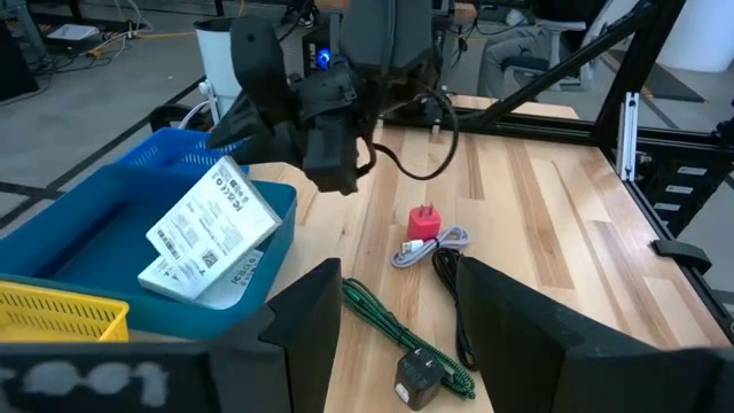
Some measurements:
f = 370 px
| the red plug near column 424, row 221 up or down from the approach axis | down |
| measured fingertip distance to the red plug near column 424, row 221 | 34.3 cm |
